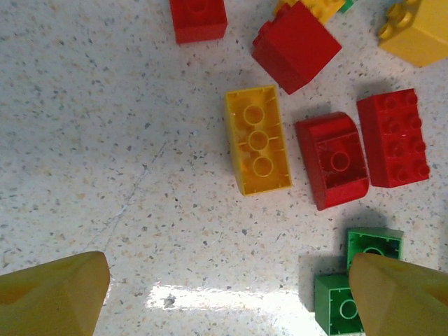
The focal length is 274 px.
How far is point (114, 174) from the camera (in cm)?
17.6
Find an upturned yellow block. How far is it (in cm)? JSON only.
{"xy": [258, 140], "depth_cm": 16.9}
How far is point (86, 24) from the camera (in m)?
0.172
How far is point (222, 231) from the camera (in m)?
0.186
